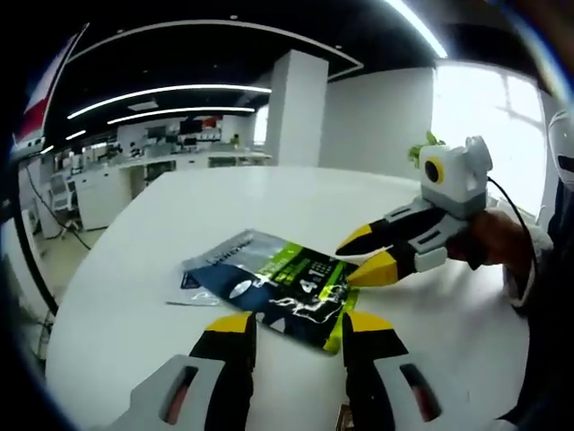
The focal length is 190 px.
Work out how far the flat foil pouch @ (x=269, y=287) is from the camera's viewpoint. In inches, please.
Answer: roughly 6.2 in
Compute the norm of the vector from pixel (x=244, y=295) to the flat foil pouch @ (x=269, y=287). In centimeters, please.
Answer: roughly 2.4 cm
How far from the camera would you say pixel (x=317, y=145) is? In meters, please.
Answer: roughly 2.933 m
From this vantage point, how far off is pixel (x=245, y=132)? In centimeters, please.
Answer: roughly 492.5 cm
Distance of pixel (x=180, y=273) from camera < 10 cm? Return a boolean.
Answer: false
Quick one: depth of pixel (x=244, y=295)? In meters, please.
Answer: roughly 0.145 m
